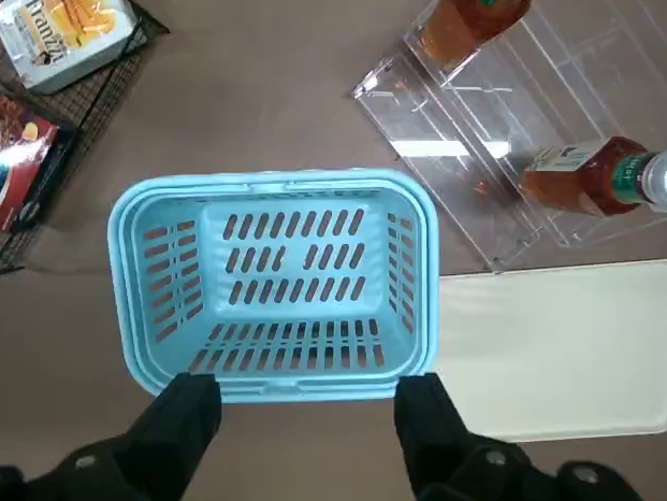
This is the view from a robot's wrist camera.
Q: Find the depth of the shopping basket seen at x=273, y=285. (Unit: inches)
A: About 23.3 in.
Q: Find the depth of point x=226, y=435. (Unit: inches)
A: About 25.1 in.
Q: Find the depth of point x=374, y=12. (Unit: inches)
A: About 20.8 in.
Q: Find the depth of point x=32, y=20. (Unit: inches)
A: About 19.5 in.
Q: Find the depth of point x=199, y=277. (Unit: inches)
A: About 22.4 in.
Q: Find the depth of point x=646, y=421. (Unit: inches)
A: About 24.2 in.
